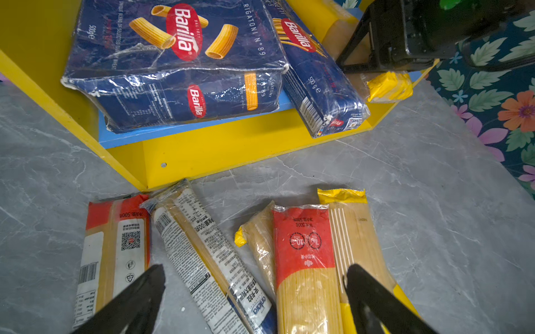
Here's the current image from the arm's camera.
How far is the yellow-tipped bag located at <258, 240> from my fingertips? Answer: 7.6 in
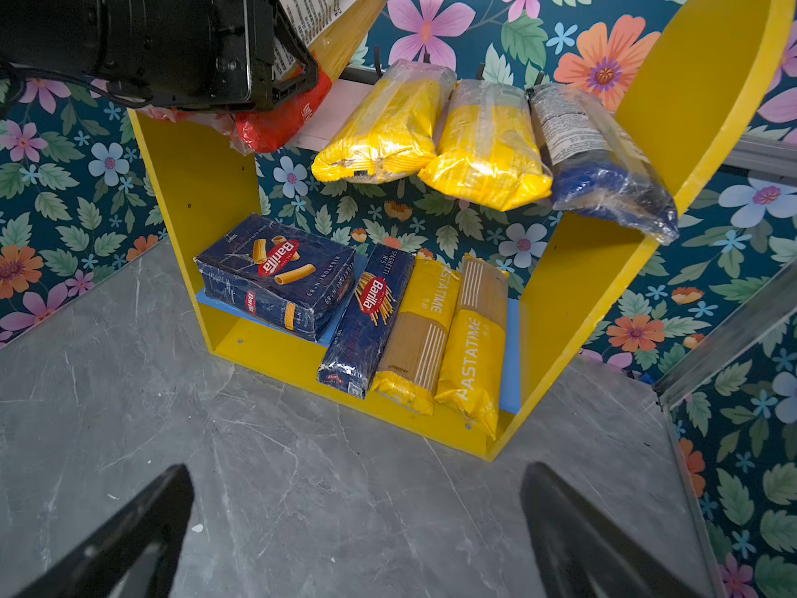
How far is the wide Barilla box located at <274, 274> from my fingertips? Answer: 15.7 in
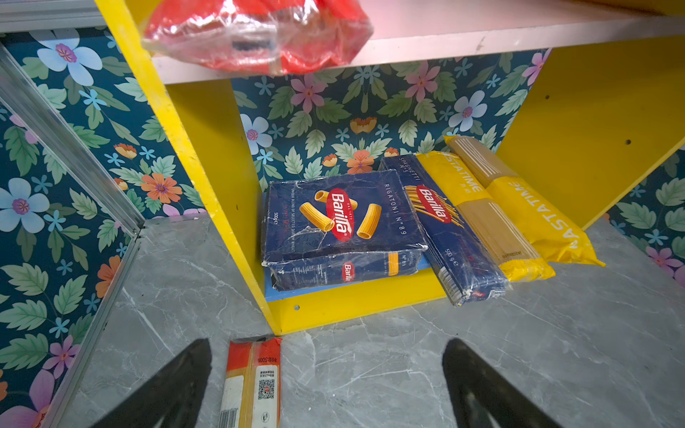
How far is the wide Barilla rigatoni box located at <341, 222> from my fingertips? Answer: 8.8 in
